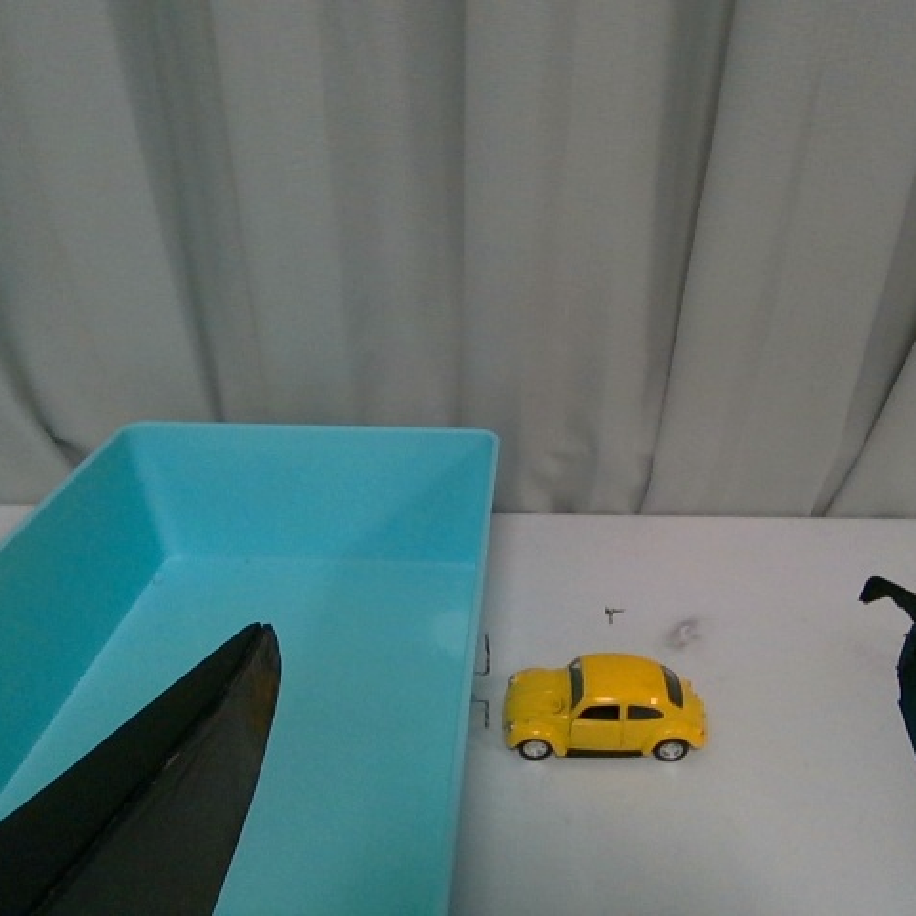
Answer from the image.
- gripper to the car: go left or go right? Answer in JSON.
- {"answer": "right"}
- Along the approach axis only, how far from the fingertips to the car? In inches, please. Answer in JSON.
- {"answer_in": 7.4}
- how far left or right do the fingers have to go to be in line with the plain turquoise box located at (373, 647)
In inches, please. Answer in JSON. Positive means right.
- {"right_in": -3.4}
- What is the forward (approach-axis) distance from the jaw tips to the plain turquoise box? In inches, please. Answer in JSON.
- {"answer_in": 10.2}
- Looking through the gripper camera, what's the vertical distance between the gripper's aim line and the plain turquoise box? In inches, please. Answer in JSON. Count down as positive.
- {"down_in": 9.7}
